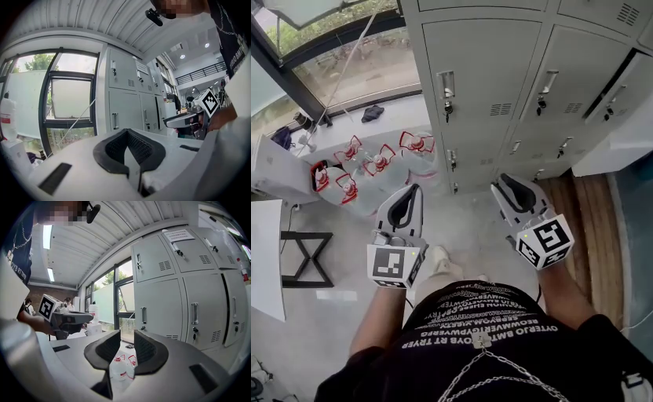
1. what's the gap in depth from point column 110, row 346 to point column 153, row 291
27.6 cm
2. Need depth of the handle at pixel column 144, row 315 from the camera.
37.1 cm
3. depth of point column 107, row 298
189.2 cm
